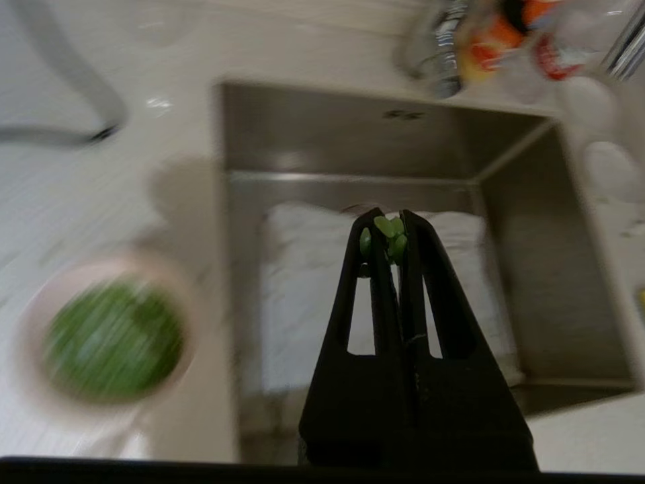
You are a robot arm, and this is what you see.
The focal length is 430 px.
Query: Is a bowl in the frame? Yes or no?
Result: yes
Query: How much distance separates the camera from point column 246, row 114?
Result: 0.527 metres
